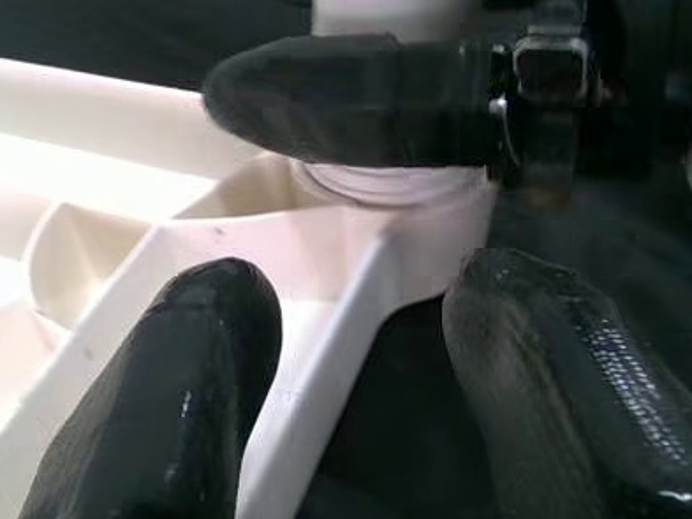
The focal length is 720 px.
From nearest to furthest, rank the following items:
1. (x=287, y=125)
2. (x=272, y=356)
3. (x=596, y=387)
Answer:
(x=596, y=387) → (x=272, y=356) → (x=287, y=125)

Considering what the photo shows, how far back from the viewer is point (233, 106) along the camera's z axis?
142 mm

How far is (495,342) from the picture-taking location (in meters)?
0.080

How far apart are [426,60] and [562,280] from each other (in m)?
0.058

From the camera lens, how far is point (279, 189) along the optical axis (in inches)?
7.71

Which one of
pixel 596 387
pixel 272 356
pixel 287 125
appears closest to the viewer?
pixel 596 387

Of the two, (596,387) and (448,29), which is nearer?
(596,387)

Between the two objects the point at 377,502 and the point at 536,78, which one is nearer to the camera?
the point at 536,78

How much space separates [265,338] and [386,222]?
0.091 m

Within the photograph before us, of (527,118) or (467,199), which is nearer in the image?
(527,118)

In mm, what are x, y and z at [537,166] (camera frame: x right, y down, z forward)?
(32, -16, 123)

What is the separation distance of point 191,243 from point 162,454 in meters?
0.125

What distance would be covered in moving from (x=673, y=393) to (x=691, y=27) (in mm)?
68

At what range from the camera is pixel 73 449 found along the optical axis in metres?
0.062

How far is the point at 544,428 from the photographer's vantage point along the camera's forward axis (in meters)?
0.068

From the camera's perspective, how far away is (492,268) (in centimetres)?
8.7

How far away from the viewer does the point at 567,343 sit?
7.0cm

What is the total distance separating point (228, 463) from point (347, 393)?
11.1cm

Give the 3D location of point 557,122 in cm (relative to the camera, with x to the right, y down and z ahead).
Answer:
(3.5, -2.3, 11.9)

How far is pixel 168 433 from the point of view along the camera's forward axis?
6.1 cm

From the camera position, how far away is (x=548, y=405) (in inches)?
2.67

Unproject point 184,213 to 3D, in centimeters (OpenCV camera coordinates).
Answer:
(-4.3, -1.2, 18.6)
